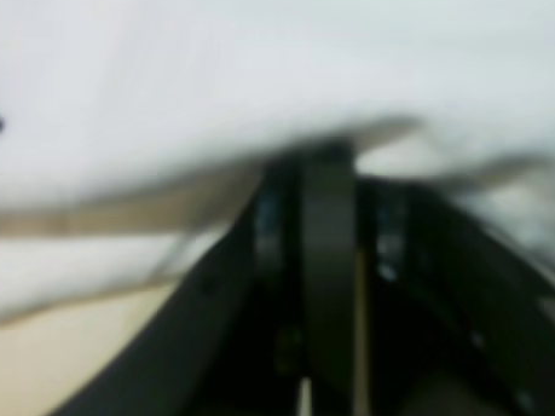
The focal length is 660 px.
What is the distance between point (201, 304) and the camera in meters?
0.083

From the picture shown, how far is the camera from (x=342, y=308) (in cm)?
9.5

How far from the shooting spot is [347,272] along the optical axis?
0.095 metres

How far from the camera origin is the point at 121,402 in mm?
68

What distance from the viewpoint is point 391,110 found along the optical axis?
0.097 meters

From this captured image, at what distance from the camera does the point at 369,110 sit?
0.098m
